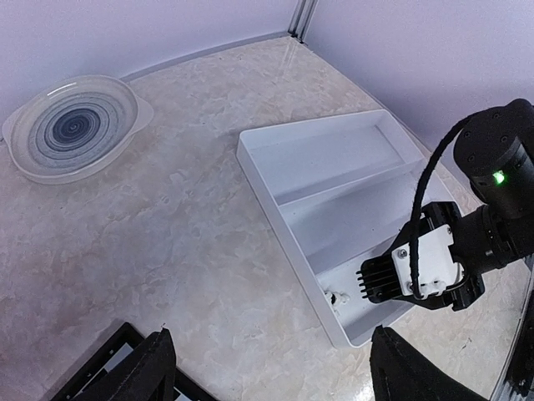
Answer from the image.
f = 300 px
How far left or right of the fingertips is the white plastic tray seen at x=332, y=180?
Right by 85 millimeters
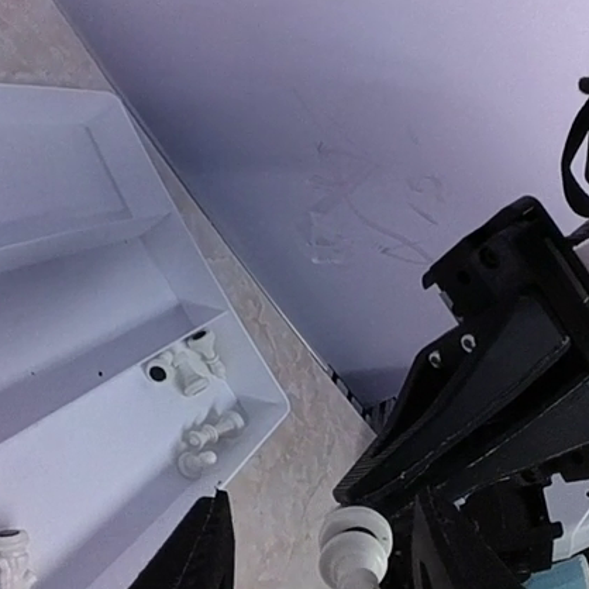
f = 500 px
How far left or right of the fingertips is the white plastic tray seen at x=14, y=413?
Left by 144 millimeters
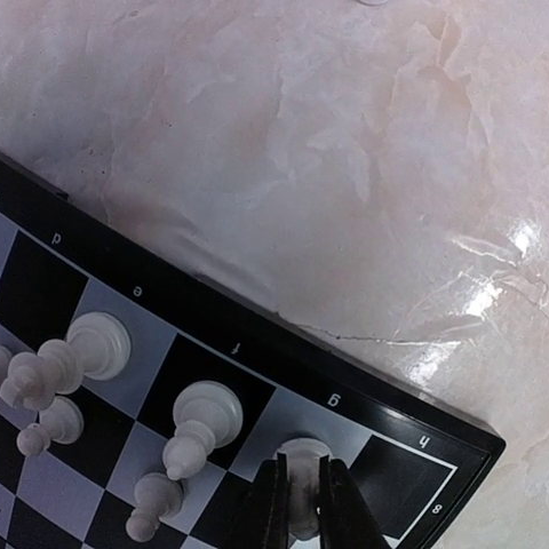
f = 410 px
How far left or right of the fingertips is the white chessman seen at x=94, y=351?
Left by 55 millimeters
